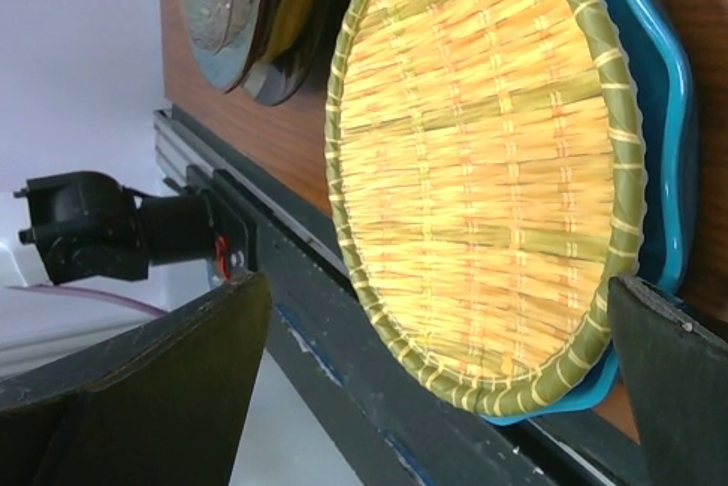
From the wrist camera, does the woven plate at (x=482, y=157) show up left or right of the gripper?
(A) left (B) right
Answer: B
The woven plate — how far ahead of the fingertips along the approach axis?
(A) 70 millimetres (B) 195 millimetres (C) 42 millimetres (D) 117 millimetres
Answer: A
